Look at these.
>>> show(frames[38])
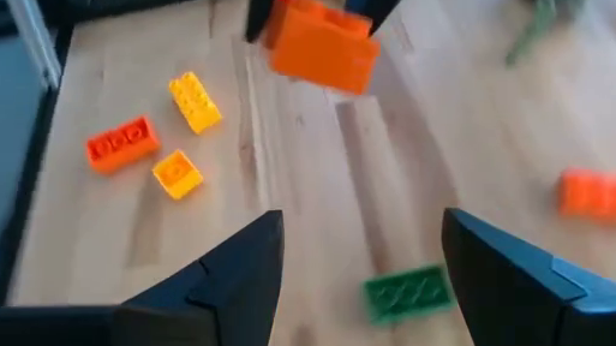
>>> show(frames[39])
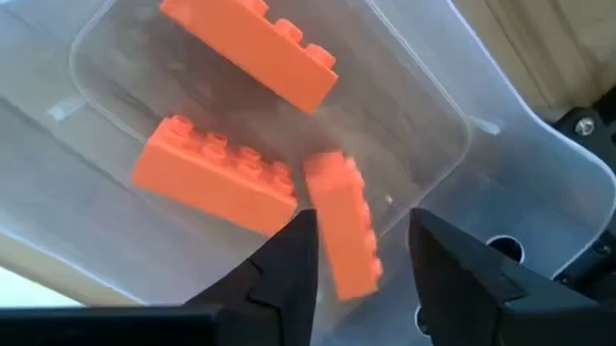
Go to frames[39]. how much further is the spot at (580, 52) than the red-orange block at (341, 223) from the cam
34 millimetres
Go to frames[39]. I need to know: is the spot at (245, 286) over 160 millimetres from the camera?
No
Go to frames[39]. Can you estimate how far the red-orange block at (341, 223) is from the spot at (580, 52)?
164 millimetres
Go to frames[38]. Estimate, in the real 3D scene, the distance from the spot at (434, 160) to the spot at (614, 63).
222 millimetres
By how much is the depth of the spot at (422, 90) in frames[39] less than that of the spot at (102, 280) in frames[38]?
155 millimetres
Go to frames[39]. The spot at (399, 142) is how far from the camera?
204 millimetres
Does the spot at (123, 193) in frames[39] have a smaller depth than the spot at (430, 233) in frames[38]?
Yes
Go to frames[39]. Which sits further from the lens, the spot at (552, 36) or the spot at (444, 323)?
The spot at (552, 36)
